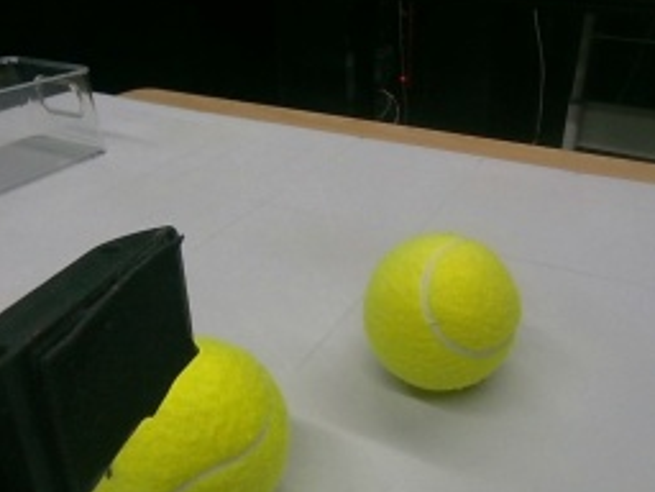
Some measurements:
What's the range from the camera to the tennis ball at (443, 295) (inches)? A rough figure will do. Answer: 8 in.
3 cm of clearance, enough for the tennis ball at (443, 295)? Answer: No.
